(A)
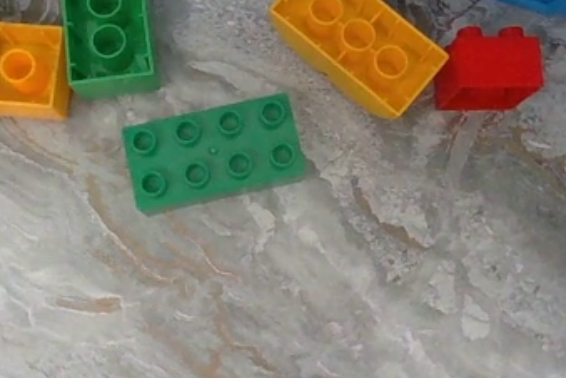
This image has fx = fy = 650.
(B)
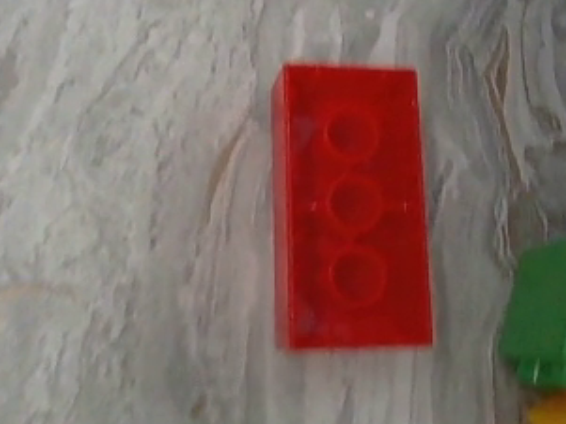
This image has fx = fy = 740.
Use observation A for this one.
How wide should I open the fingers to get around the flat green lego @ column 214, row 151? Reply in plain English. Approximately 3.3 centimetres.
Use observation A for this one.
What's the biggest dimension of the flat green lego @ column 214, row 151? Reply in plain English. About 6.4 centimetres.
